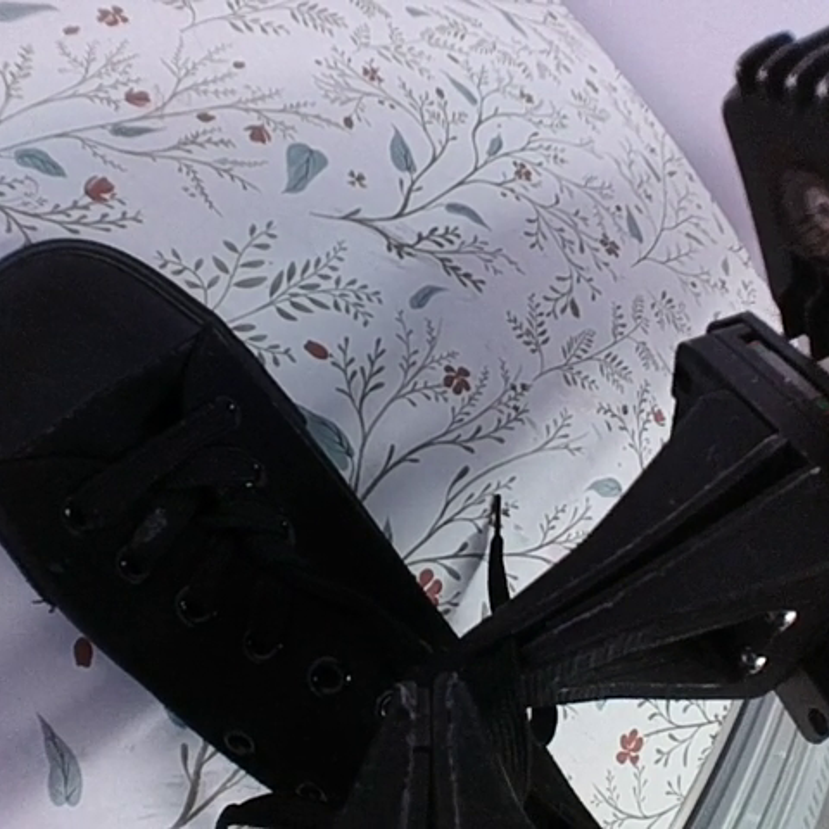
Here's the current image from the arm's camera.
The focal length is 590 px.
Sideways bump of the shoe @ [156, 487] with the gripper: trailing edge is right or left, camera view? -> Right.
If the robot was trying to centre the shoe @ [156, 487], did its aim overshoot to the right? -> Yes.
